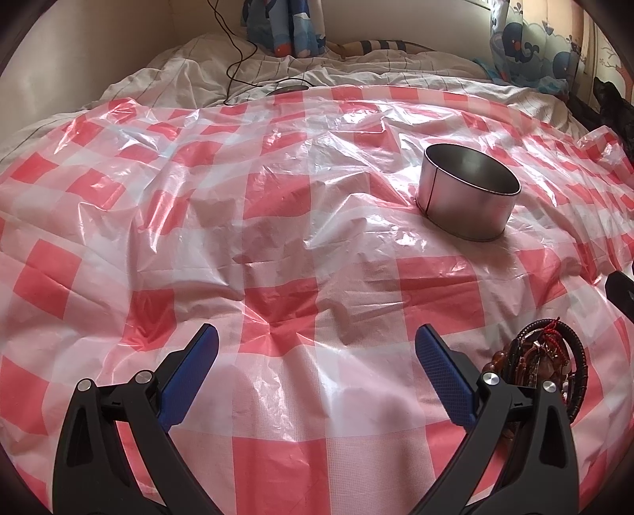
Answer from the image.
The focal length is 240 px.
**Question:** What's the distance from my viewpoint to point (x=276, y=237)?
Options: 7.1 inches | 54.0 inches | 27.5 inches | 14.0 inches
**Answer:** 7.1 inches

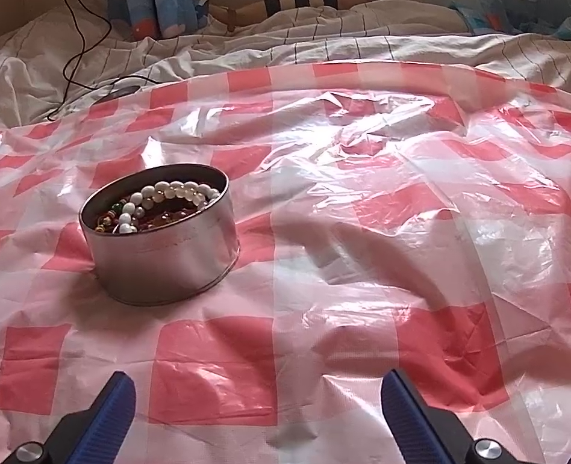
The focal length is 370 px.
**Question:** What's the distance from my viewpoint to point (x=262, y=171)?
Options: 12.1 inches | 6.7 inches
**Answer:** 12.1 inches

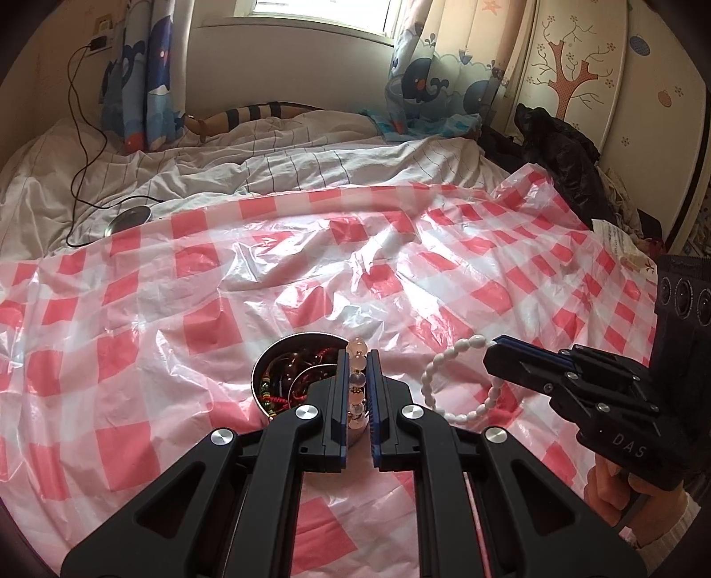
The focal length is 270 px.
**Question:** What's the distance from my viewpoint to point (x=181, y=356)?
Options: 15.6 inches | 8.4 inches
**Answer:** 8.4 inches

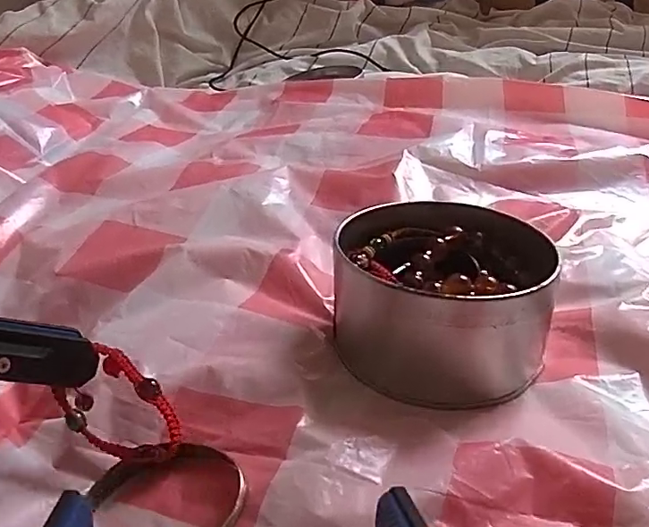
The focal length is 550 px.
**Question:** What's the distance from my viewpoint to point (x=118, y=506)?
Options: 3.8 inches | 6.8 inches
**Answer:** 6.8 inches

